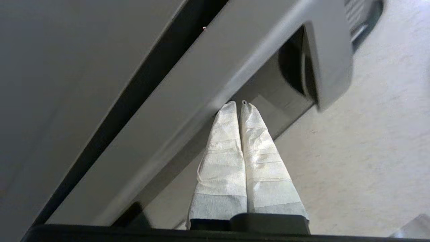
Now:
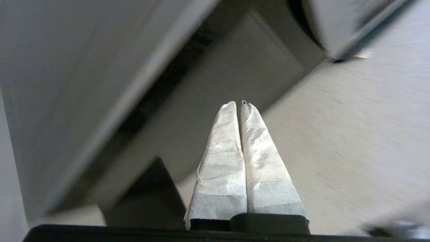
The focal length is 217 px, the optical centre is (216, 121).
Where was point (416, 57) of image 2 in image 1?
[372, 87]
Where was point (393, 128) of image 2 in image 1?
[367, 153]
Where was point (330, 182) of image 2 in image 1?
[319, 213]
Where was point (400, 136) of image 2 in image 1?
[374, 160]
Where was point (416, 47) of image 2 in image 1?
[370, 77]
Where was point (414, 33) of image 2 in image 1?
[366, 66]
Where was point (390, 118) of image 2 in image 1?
[362, 144]
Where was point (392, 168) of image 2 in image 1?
[373, 191]
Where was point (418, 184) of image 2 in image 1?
[398, 203]
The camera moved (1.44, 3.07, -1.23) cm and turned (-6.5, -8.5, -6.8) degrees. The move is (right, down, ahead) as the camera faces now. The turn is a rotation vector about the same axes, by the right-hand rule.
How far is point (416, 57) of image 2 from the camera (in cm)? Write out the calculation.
Match in image 1: (372, 87)
Lens distortion: small
Without the rotation = (372, 87) rotated by (6.5, 8.5, 6.8) degrees = (437, 79)
Shift in y = 79 - 57 = 22 px
Pixels from centre = 79 - 121 = -42 px
Depth = (focal length × move down - pixels from centre × move ahead) / shift = (217 × 3.07 - (-42) × (-1.23)) / 22 = (666.19 - 51.66) / 22 = 614.53 / 22 = 27.9 cm
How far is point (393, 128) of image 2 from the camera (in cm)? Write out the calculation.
Match in image 1: (367, 153)
Lens distortion: small
Without the rotation = (367, 153) rotated by (6.5, 8.5, 6.8) degrees = (413, 152)
Shift in y = 152 - 128 = 24 px
Pixels from centre = 152 - 121 = 31 px
Depth = (focal length × move down - pixels from centre × move ahead) / shift = (217 × 3.07 - 31 × (-1.23)) / 24 = (666.19 - (-38.13)) / 24 = 704.32 / 24 = 29.3 cm
